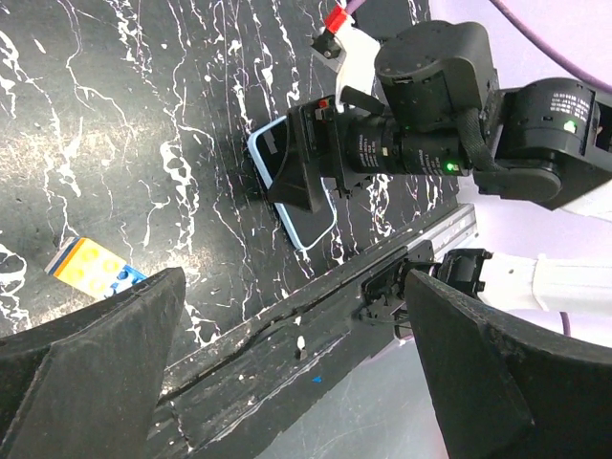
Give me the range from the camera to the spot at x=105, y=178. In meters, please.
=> 0.316
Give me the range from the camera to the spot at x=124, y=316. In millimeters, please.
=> 99
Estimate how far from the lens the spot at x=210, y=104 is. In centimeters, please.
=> 38.2
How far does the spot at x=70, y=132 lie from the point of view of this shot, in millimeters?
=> 298
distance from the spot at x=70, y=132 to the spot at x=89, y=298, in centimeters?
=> 13.6
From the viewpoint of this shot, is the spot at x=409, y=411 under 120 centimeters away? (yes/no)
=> yes
